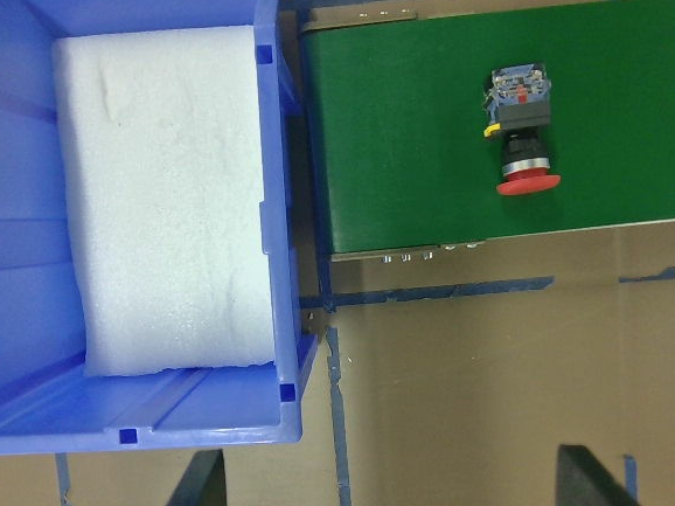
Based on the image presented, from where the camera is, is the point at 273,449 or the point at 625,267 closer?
the point at 625,267

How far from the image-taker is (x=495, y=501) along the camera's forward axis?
471mm

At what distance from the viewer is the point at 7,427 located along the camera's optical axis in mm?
354

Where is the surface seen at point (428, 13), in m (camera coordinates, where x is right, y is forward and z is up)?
(0.073, 0.440, 0.192)

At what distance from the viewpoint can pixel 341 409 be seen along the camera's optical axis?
0.465m

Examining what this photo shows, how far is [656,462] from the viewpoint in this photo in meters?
0.460

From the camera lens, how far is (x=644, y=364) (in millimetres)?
448

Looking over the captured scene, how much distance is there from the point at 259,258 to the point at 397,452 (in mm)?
206

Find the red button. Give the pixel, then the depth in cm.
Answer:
(520, 141), 36.7 cm

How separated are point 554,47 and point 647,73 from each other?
0.065 meters

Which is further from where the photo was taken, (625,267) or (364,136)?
(625,267)

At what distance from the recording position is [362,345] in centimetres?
45.6

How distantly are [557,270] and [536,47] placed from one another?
17.4 cm

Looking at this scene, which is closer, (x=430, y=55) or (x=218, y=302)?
(x=430, y=55)

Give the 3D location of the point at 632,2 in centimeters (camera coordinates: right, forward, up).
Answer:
(20.1, 36.9, 17.0)

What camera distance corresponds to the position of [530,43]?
375 millimetres

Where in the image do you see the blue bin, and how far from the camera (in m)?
(270, 158), 0.322 m

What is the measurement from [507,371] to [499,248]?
10.5 cm

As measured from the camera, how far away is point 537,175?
1.187ft
